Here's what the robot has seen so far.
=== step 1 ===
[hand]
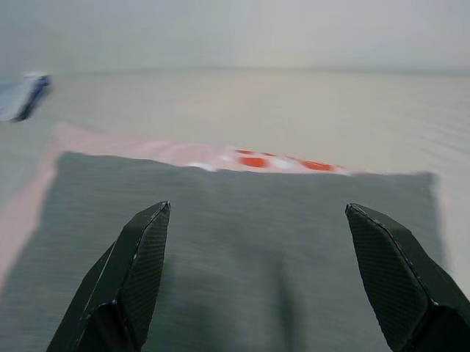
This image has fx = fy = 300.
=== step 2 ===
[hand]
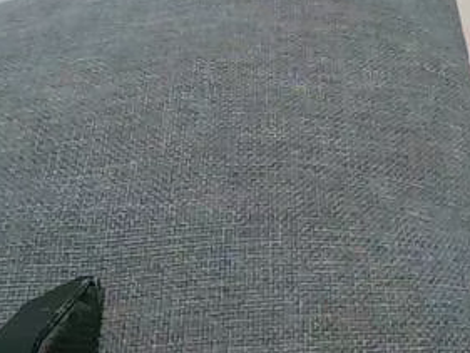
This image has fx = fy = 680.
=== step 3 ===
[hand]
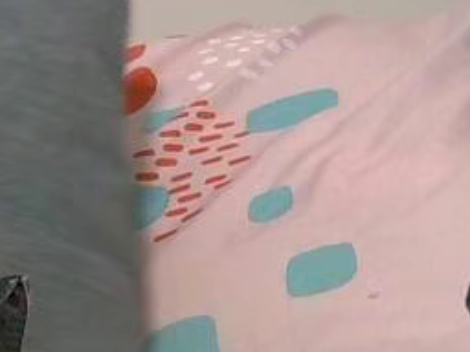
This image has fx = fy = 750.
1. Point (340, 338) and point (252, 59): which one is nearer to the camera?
point (340, 338)
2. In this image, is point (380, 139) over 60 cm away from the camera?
No.
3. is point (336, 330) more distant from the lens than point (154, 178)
No.
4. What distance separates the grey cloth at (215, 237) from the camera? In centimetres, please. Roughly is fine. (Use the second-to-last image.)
12
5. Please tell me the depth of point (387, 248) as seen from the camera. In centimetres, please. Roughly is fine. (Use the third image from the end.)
8
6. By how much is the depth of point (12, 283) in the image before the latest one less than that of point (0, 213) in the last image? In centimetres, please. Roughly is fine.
4
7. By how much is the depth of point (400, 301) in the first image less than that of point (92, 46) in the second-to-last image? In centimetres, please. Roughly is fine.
10
